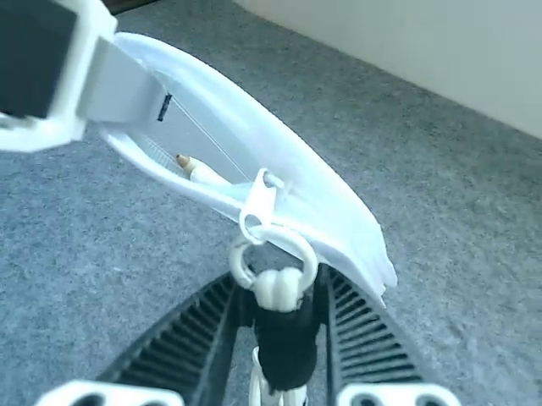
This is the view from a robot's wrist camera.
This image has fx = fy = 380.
What's the camera's distance to the zipper slider at (258, 201)? Measure in centimeters. 11.9
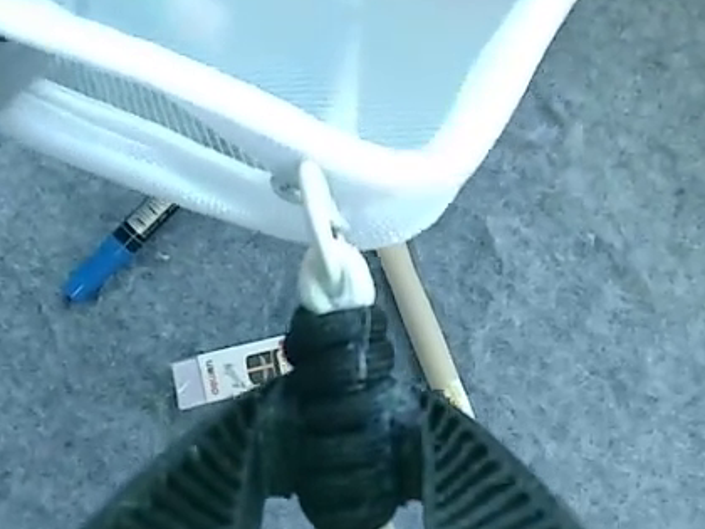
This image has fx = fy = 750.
What's the camera's distance to the spot at pixel (474, 326)? Measure in centimeters. 26.8
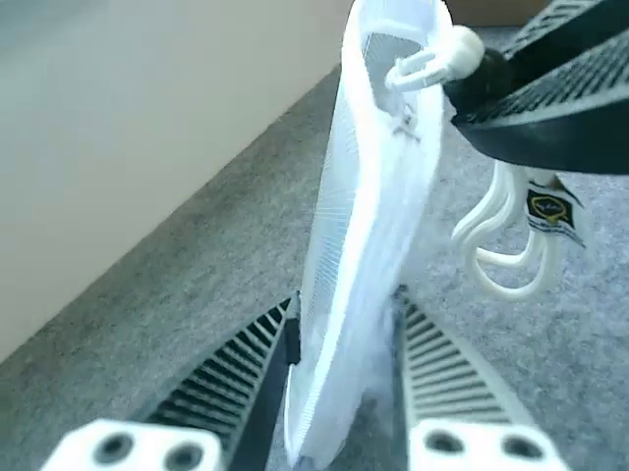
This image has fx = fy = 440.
What's the camera's distance to the small tag at (545, 210)? Measure in centimeters. 15.3
